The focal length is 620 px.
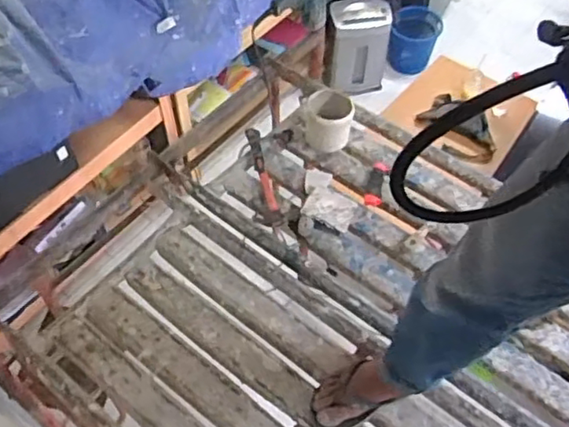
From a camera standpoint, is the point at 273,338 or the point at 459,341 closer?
the point at 459,341

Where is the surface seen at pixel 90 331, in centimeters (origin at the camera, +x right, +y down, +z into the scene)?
(-38.9, 23.7, 123.6)

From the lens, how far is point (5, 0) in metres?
2.525

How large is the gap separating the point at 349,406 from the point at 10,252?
1849 mm

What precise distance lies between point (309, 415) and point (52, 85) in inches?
69.42

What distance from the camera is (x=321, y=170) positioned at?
1.453m

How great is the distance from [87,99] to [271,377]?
167.4cm

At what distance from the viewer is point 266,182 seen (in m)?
1.450

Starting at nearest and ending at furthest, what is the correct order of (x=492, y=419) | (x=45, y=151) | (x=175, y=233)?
(x=492, y=419) → (x=175, y=233) → (x=45, y=151)

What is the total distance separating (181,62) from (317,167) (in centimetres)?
151.0

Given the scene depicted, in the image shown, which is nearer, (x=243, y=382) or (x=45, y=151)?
(x=243, y=382)

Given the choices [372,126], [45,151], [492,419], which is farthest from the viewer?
[45,151]

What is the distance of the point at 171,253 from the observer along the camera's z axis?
4.369 ft

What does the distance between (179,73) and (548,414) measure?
2.109 meters

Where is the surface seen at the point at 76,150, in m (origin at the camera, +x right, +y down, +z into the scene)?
(-0.887, -0.268, 2.624)

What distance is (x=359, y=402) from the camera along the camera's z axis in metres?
1.146

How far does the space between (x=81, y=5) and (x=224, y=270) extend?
5.937 feet

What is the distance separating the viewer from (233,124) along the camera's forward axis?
163.1cm

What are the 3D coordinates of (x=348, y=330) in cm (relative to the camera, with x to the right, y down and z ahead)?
(12.6, 23.1, 123.6)

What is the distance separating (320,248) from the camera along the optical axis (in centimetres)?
135.6

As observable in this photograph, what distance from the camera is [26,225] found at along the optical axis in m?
2.505

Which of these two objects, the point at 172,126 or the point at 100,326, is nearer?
the point at 100,326

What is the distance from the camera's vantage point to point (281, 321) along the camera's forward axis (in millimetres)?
1259
